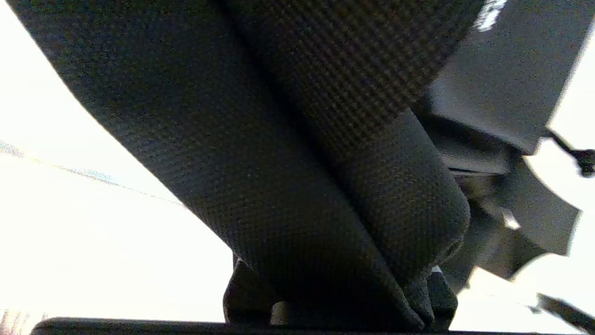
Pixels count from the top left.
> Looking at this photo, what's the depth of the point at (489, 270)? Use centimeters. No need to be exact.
43 cm
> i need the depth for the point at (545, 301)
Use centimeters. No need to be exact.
49 cm
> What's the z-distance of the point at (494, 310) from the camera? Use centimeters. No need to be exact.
48 cm
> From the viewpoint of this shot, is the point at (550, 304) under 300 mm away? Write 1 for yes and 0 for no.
0
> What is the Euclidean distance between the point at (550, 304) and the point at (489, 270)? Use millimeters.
170 mm
